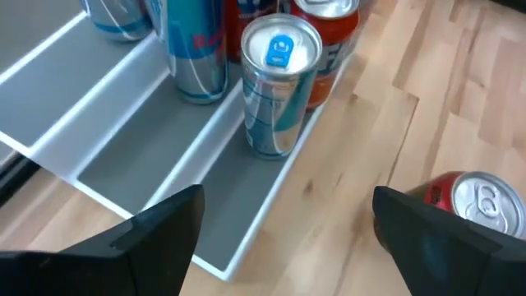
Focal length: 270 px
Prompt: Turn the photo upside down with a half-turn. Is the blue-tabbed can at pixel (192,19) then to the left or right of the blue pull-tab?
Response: right

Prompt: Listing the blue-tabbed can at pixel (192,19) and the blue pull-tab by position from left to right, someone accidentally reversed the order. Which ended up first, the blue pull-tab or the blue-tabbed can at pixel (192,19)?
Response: the blue pull-tab

